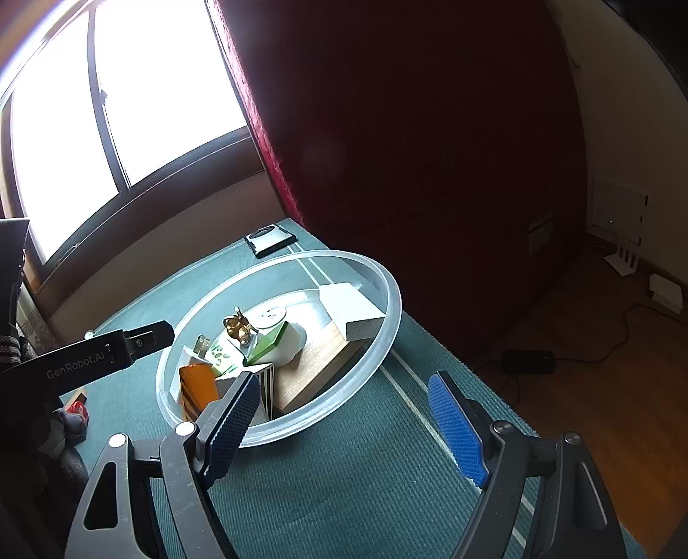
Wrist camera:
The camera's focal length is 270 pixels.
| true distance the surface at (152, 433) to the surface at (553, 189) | 135.2 centimetres. |
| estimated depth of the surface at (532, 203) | 74.8 centimetres. |
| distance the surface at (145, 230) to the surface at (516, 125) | 120.1 centimetres. |
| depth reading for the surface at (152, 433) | 17.4 centimetres. |
